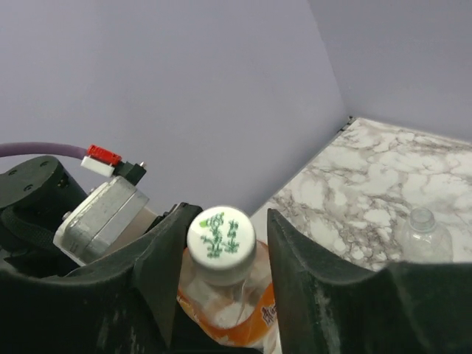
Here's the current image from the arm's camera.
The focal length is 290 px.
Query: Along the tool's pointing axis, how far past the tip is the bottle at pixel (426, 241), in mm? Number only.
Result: 100
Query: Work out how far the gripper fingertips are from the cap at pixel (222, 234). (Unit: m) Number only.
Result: 0.02
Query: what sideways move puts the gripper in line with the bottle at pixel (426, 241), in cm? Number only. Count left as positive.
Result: -26
